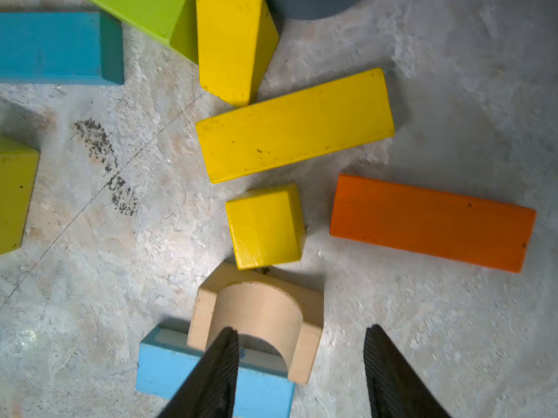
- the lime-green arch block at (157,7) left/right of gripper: Left.
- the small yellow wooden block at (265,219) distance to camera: 5 inches.
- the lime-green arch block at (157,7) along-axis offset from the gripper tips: 3 inches.
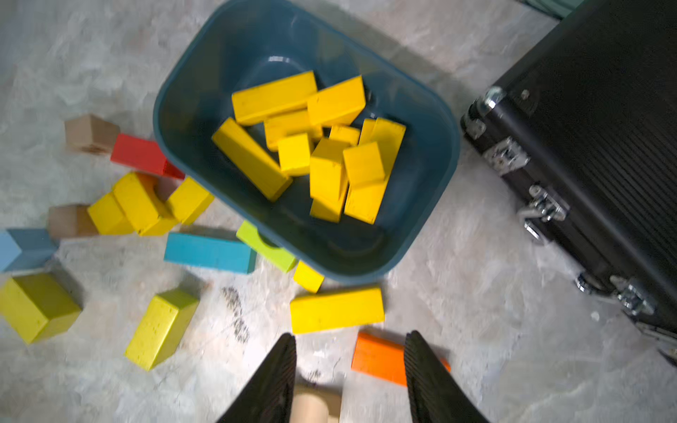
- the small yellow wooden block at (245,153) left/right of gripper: Left.
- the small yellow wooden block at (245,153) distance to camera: 10 inches.
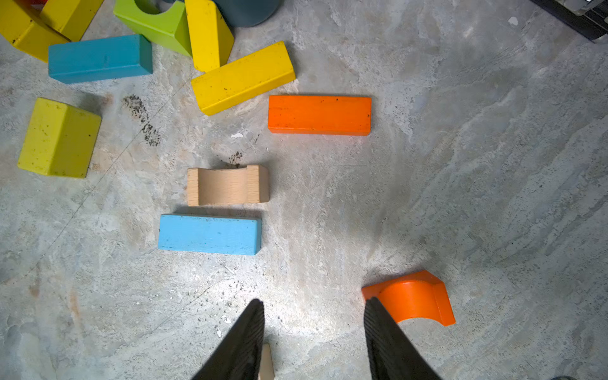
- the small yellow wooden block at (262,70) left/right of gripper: Left.
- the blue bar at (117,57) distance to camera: 8 inches.
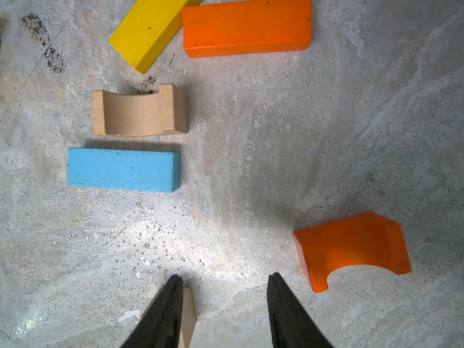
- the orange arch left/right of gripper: Right.
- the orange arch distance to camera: 5 inches.
